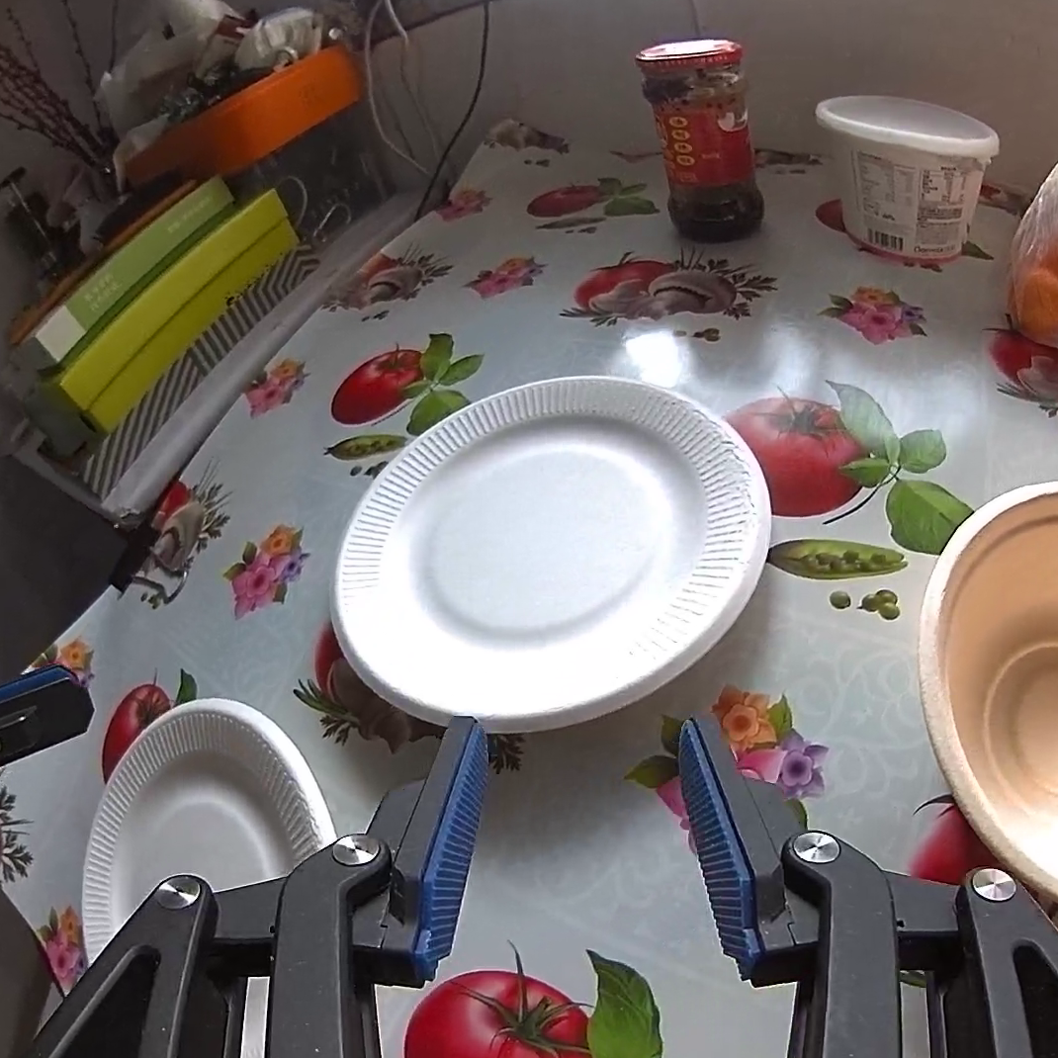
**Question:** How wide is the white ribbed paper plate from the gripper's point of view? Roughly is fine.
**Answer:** about 7 in

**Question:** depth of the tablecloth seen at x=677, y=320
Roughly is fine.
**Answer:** about 12 in

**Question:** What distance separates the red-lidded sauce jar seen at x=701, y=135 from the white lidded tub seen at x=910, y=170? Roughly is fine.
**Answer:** about 5 in

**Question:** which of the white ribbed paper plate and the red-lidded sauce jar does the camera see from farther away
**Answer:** the red-lidded sauce jar

